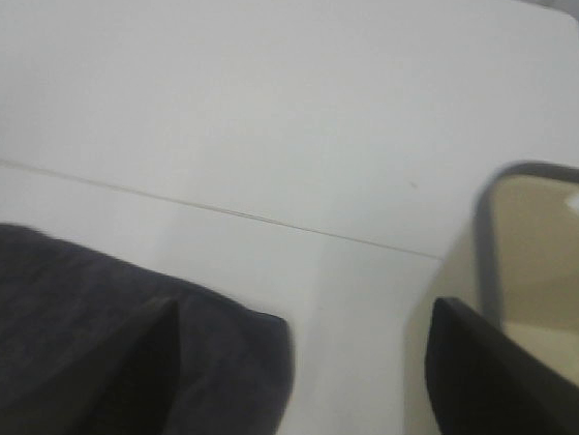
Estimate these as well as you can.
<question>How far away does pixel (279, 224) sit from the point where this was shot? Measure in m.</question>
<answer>0.55 meters</answer>
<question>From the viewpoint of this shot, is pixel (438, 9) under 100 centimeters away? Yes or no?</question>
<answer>Yes</answer>
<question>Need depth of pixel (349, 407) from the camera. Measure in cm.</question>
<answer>45 centimeters</answer>
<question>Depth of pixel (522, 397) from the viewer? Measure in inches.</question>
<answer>3 inches</answer>
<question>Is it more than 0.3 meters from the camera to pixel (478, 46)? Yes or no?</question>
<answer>Yes</answer>
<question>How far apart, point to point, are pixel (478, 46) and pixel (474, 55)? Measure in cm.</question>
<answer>3 centimeters</answer>
